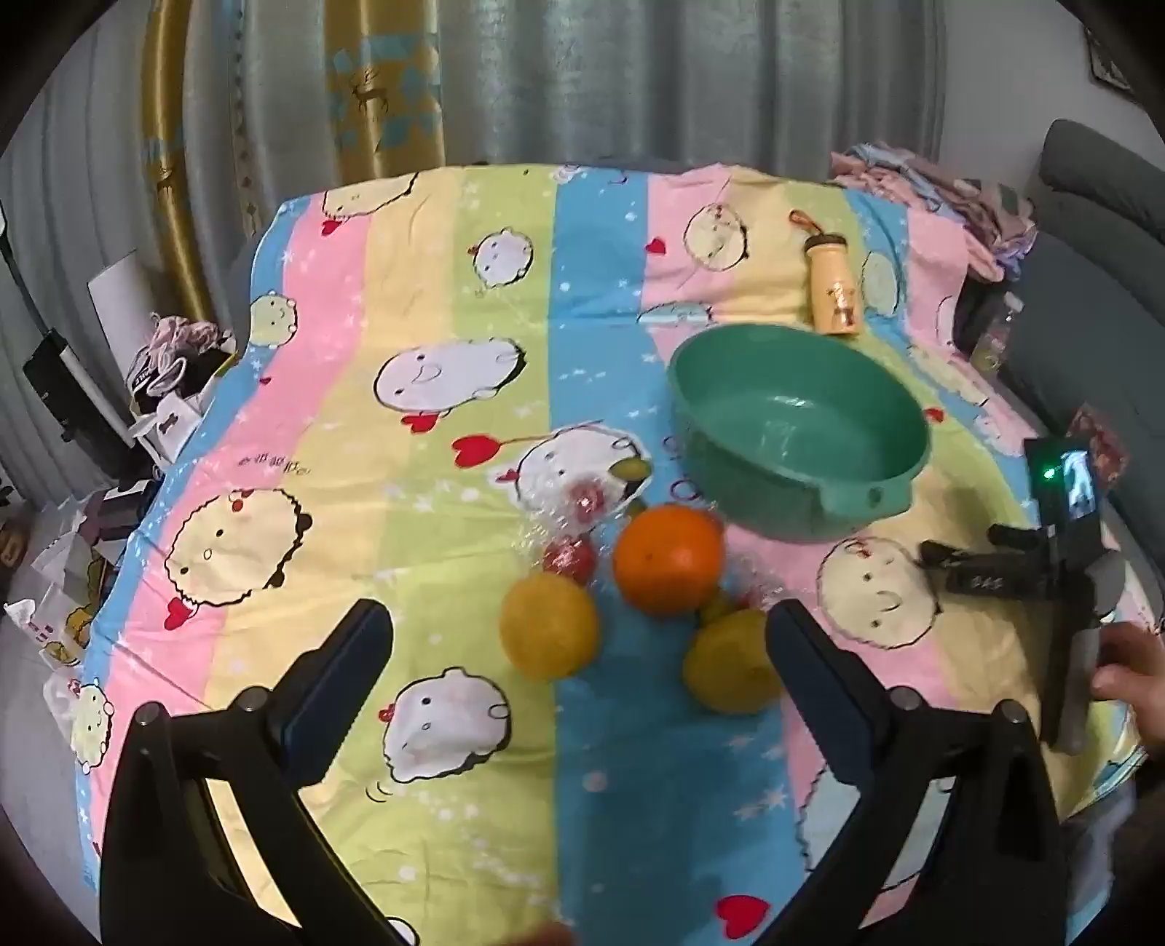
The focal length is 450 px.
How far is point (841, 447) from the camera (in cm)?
35.1
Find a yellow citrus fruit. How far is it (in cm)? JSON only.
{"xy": [547, 622], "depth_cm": 20.9}
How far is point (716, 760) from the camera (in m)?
0.183
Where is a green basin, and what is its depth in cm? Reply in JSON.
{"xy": [799, 435], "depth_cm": 36.8}
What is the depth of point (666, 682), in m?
0.221
